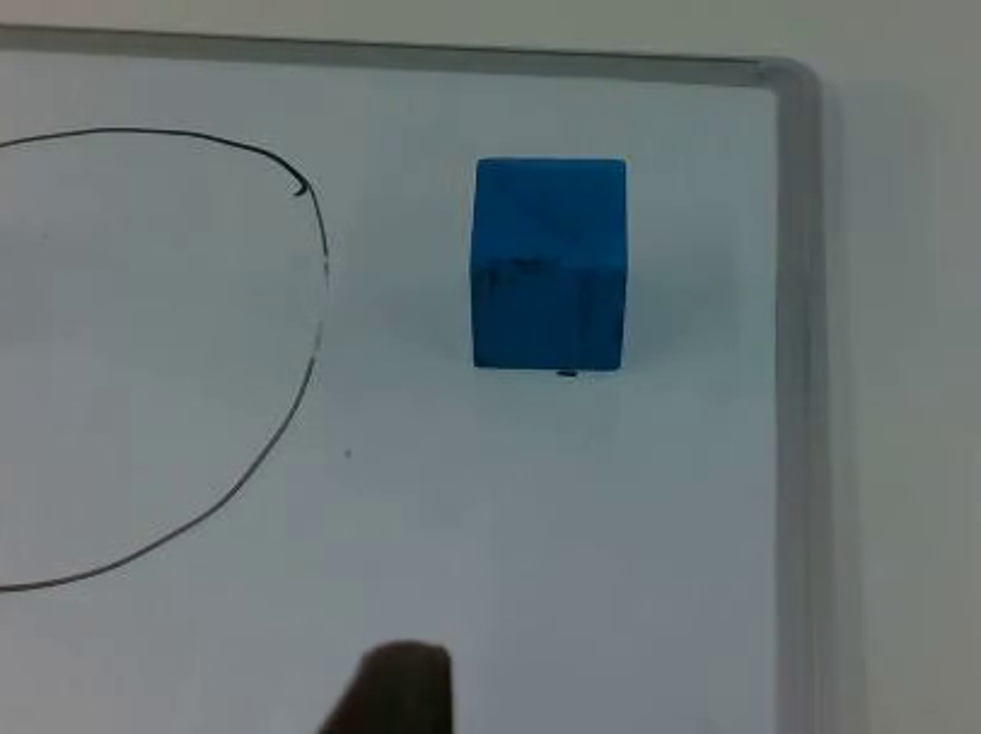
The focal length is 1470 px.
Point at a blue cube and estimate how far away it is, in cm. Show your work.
Position in the image: (552, 249)
Edge pixels: (546, 367), (550, 160)
Span in the image = √((550 − 546)² + (367 − 160)²) = 207 px
Physical span ≈ 6.9 cm
Distance from the camera = focal length × physical span ÷ span in the image = 1470 × 6.9 ÷ 207 = 49.0 cm
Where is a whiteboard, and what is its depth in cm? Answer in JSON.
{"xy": [68, 339], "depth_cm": 51.0}
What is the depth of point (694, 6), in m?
0.628
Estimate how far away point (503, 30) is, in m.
0.622
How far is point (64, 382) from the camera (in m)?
0.497
